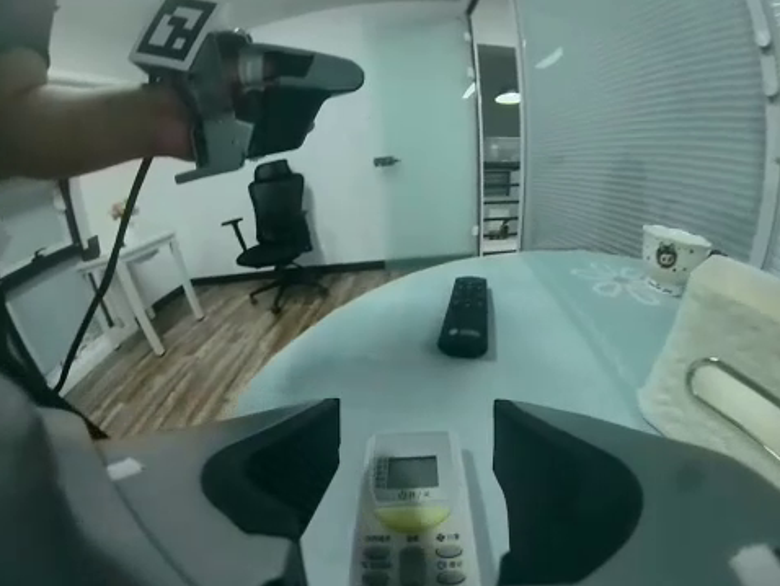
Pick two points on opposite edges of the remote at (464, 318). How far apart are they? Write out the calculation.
True size ~ 4.1 cm
Opposite edges: (446, 318), (487, 318)
Size in the image = 487 - 446 = 41 px
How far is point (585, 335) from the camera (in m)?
0.22
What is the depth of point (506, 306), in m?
0.29
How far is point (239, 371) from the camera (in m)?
1.14
